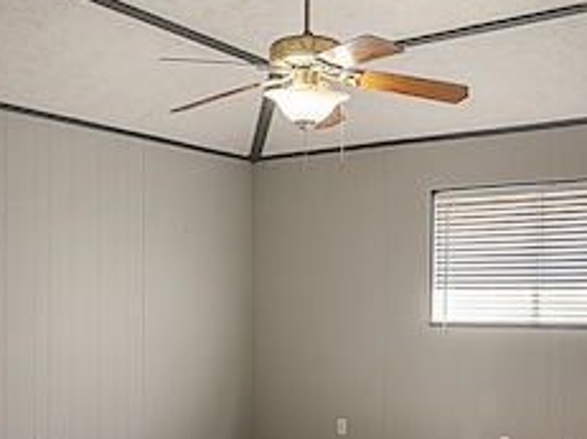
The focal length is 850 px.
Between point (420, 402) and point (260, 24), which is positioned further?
point (420, 402)

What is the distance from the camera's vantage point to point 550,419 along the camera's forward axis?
550 cm

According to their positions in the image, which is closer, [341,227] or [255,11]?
[255,11]

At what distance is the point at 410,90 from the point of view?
331cm

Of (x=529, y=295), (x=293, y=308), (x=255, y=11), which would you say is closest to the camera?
(x=255, y=11)

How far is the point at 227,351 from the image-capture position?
682 centimetres

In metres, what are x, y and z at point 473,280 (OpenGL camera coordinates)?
(1.29, -0.44, -5.97)

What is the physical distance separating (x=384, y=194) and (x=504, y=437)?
6.58 ft

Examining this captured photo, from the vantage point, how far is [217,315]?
22.1 feet

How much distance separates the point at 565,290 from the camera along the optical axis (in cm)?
558

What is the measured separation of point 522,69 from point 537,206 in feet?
3.59

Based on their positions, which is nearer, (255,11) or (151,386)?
(255,11)

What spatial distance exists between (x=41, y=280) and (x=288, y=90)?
2.79 meters

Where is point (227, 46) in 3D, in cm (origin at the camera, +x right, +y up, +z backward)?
(-36, 96, -492)

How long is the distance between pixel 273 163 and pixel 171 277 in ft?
4.55

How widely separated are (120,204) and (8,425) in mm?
1676

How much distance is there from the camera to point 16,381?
5.17 meters

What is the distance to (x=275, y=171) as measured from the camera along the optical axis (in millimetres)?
7066

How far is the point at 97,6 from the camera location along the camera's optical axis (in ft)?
14.4

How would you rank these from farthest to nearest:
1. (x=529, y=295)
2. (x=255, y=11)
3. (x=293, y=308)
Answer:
(x=293, y=308) > (x=529, y=295) > (x=255, y=11)

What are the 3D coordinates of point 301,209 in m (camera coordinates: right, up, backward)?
(0.07, 0.07, -6.86)

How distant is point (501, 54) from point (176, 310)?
3.00m

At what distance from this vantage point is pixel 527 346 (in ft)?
18.6
